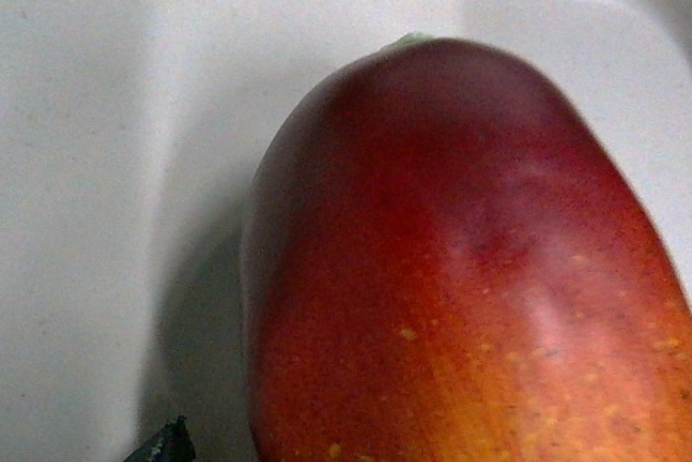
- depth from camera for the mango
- Roughly 5.9 cm
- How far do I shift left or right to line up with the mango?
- Right 0.3 cm
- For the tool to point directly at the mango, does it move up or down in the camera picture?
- Up
